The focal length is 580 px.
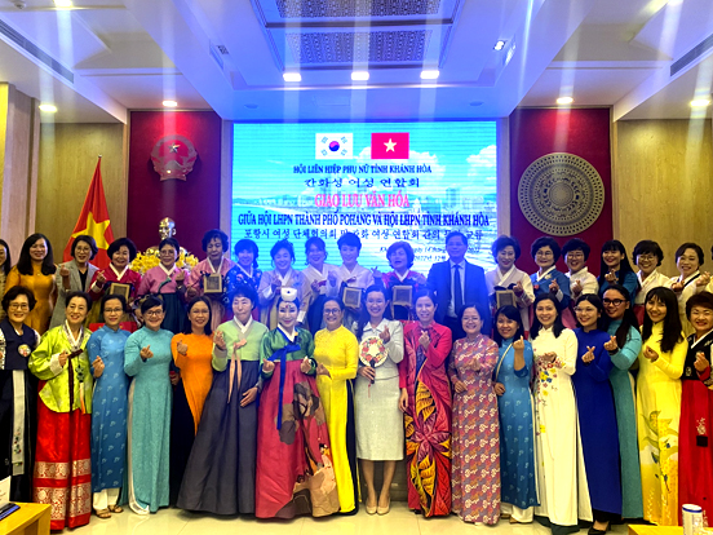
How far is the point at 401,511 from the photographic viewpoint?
12.4 ft

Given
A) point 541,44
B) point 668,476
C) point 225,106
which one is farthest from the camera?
point 225,106

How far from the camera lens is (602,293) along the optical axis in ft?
13.5

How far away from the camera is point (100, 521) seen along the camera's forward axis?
3437 mm

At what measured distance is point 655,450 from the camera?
11.4ft

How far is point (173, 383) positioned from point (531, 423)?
227 centimetres

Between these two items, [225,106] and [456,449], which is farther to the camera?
[225,106]

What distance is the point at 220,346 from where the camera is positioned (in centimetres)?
361

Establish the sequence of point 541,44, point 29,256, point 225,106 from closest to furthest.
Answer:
point 29,256, point 541,44, point 225,106

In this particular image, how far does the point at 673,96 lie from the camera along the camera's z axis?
20.1ft

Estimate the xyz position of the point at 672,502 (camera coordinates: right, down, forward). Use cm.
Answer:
(177, 131, 337)

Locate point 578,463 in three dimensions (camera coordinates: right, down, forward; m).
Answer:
(1.32, 1.17, 3.56)

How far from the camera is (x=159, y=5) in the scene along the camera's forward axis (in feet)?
13.8

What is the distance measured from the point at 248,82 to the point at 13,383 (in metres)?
3.71

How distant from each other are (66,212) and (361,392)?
500 cm

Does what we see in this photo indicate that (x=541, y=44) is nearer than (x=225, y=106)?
Yes

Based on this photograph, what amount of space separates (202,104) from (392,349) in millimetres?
4575

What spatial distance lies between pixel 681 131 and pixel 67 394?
683cm

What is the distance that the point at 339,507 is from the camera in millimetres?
3610

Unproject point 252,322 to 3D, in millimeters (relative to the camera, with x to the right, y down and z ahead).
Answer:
(-689, 363, 3815)

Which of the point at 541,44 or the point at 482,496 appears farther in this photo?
the point at 541,44

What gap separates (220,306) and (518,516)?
7.84 ft

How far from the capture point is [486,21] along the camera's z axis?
15.0 ft
